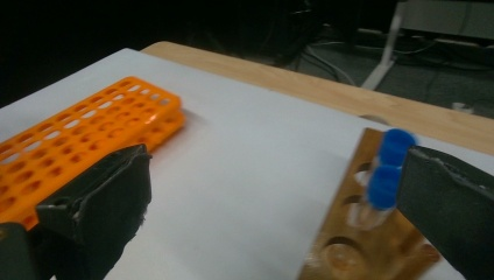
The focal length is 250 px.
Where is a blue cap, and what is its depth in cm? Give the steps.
Position in the image: (386, 175)
Edges: (379, 208), (386, 166)
Size in pixels = sqrt((386 - 379)^2 + (208 - 166)^2) = 43 px
Real size: about 1.9 cm
Depth = focal length * real size / size in pixels = 250 * 1.9 / 43 = 11.0 cm
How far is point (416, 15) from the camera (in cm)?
130.8
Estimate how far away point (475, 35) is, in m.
1.221
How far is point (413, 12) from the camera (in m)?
1.307
